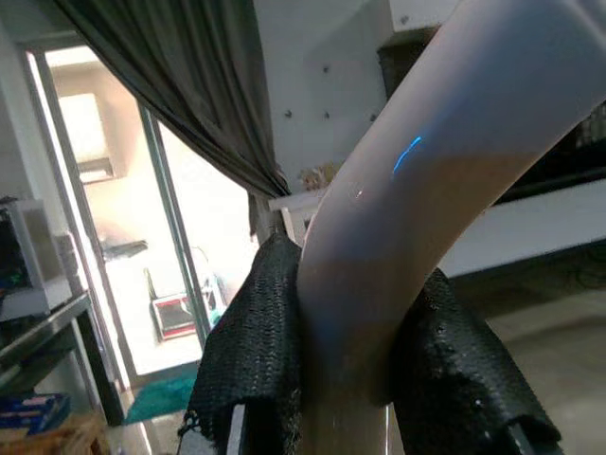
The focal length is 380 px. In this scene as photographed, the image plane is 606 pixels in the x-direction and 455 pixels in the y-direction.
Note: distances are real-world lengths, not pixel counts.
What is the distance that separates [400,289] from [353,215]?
0.048 feet

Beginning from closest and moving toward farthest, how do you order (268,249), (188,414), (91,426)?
(188,414)
(268,249)
(91,426)

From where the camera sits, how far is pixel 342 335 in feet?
0.218

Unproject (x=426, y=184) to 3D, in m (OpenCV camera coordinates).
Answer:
(0.018, -0.006, 0.056)

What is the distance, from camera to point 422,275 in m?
0.063

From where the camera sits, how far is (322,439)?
0.070m

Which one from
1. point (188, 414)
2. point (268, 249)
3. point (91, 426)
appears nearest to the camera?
point (188, 414)

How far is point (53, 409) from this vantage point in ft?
3.660

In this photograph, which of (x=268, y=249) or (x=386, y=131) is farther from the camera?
(x=268, y=249)

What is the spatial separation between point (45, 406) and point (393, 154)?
1.413 meters

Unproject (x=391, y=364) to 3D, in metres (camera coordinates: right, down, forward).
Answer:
(0.016, 0.026, 0.070)

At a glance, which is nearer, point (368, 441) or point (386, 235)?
point (386, 235)

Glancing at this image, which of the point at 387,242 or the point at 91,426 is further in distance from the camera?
the point at 91,426

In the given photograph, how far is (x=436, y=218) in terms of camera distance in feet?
0.198

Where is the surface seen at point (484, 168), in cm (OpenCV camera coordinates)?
(2.8, -0.9, 6.0)

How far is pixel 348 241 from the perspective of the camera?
61 millimetres

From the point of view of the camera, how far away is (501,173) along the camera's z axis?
6.1 centimetres

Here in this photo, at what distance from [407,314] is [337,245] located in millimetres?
17

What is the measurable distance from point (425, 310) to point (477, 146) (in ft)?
0.089

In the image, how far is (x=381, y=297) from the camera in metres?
0.063

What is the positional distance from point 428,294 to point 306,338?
22mm

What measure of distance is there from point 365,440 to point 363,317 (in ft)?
0.108

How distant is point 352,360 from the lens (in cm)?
6.8
